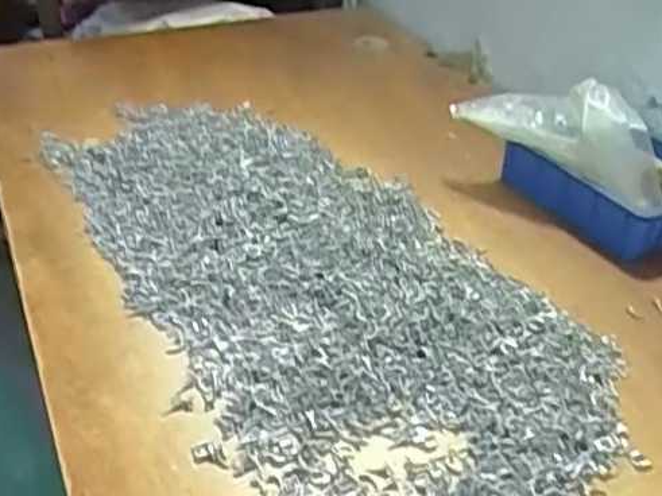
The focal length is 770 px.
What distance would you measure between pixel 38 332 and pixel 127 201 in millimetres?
266

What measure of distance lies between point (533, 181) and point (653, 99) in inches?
7.05

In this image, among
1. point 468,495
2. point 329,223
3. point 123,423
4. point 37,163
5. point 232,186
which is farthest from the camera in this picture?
point 37,163

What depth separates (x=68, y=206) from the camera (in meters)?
1.030

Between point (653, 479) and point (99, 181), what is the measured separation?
2.649 feet

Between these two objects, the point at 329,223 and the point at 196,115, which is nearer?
the point at 329,223

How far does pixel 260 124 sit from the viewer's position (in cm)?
115.1

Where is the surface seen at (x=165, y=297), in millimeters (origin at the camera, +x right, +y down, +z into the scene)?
(-181, 54, 831)

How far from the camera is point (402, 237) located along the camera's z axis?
35.05 inches

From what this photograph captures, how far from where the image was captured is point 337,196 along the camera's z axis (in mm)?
964

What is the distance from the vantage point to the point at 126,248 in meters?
0.932

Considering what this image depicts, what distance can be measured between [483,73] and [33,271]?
755 mm

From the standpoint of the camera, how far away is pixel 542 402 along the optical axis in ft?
2.270

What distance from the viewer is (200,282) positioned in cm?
83.8

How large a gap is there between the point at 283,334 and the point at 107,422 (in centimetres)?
19.2

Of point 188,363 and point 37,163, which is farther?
point 37,163

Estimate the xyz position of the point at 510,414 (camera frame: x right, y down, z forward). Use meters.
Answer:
(0.159, 0.148, 0.684)

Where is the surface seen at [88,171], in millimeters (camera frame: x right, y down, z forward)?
(-362, -114, 1132)

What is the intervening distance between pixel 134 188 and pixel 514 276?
0.535 meters

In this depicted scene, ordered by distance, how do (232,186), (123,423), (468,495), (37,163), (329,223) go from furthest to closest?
(37,163)
(232,186)
(329,223)
(123,423)
(468,495)

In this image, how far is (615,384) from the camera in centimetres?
72.6

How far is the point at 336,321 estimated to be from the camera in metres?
0.779

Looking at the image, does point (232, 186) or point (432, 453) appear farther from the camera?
point (232, 186)
